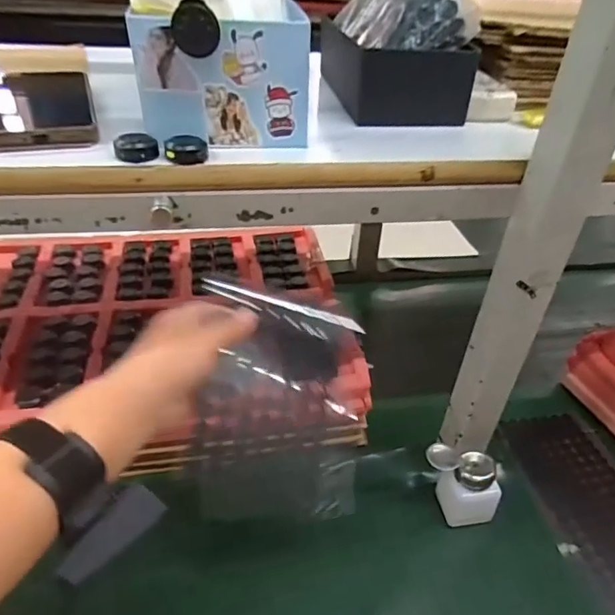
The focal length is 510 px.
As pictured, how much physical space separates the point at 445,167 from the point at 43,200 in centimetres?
29.2

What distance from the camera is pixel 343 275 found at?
3.108 feet

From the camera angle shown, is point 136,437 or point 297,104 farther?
point 297,104

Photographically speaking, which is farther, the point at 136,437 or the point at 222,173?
the point at 222,173

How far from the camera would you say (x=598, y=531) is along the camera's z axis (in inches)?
21.81

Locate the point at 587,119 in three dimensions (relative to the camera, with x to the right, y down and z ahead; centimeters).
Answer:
(18.7, -12.4, 35.2)

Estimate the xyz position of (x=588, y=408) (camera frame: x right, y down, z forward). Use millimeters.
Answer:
(385, 139, 674)

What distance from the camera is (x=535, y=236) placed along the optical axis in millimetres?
409

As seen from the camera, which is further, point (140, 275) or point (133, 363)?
point (140, 275)

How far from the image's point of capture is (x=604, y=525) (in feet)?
1.795

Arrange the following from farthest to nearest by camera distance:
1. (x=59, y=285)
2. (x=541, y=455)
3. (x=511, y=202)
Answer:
(x=59, y=285)
(x=541, y=455)
(x=511, y=202)

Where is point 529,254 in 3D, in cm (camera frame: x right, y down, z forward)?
(18.4, -4.2, 42.4)

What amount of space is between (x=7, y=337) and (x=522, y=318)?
1.840 ft

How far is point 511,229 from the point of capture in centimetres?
43.3

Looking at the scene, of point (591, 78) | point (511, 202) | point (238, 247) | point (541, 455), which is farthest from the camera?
point (238, 247)

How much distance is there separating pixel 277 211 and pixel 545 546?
1.433ft

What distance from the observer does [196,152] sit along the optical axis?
37.9 centimetres

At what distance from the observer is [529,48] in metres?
0.509

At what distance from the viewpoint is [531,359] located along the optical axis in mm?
1102

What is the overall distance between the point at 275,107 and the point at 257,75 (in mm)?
24

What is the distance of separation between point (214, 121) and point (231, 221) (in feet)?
0.231

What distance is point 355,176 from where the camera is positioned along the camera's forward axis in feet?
1.316

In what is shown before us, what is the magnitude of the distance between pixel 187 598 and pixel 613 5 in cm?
57.5
